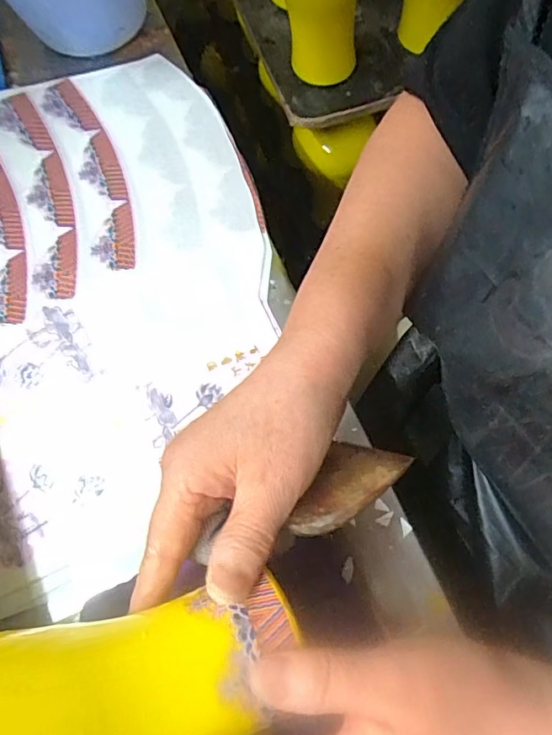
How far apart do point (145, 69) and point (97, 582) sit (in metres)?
0.44

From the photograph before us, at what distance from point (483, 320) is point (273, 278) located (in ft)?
0.66

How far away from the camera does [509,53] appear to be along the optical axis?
0.758ft

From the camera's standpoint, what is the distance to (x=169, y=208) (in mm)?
445

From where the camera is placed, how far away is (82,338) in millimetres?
404

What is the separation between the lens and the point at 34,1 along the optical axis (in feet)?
1.53

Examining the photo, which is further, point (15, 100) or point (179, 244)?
point (15, 100)

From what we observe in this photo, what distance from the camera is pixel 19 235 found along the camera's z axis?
1.487 ft

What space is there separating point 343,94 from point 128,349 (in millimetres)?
391

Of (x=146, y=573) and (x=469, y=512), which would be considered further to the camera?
(x=469, y=512)

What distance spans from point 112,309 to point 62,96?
0.730 ft

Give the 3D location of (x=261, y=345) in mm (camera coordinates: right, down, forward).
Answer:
(-9, -15, 384)

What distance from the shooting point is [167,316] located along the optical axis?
39.9 centimetres

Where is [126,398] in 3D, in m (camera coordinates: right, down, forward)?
(-0.103, 0.024, 0.382)

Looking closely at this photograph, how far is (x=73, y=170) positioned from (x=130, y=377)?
0.20 meters

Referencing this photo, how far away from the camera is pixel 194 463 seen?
23.1 centimetres

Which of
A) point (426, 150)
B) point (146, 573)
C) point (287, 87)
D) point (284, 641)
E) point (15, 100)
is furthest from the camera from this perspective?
point (287, 87)

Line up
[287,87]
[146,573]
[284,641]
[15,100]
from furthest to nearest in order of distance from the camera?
[287,87]
[15,100]
[146,573]
[284,641]

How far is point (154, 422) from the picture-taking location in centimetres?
37.2

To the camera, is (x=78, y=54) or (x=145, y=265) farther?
(x=78, y=54)

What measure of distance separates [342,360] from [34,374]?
255 millimetres

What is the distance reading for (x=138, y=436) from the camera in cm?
36.9

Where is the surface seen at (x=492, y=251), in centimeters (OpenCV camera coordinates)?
(10.0, -5.3, 23.2)
